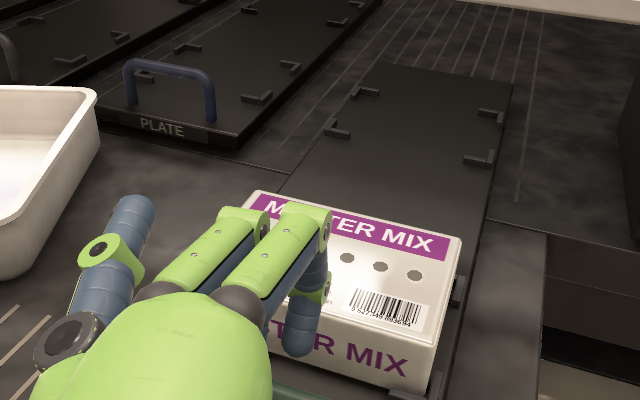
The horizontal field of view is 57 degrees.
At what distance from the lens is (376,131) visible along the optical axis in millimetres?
511

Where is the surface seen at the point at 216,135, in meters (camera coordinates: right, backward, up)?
(-0.088, -0.503, 0.055)

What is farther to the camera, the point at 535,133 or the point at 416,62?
the point at 416,62

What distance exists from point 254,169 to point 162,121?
3.88 inches

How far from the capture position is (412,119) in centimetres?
53.3

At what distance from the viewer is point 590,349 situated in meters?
0.563

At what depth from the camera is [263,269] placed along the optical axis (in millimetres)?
171

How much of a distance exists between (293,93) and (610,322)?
0.364 metres

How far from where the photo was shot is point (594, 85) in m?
0.660

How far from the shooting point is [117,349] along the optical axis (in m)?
0.139

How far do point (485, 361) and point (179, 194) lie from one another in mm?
253

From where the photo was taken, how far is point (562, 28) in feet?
2.703

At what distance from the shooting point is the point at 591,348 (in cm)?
56.4

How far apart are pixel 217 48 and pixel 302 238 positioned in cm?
51.1

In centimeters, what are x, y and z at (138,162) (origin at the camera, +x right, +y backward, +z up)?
(-15.0, -48.7, 3.1)

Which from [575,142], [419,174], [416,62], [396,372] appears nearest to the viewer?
[396,372]

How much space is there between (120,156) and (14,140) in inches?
3.66

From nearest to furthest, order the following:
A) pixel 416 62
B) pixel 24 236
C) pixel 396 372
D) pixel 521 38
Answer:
pixel 396 372
pixel 24 236
pixel 416 62
pixel 521 38

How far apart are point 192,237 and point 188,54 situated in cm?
30.0

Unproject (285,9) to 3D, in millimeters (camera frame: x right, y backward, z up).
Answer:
(-46, -786, 254)

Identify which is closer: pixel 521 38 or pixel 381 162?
pixel 381 162

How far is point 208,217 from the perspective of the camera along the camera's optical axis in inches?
16.89

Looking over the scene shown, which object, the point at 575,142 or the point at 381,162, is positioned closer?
the point at 381,162
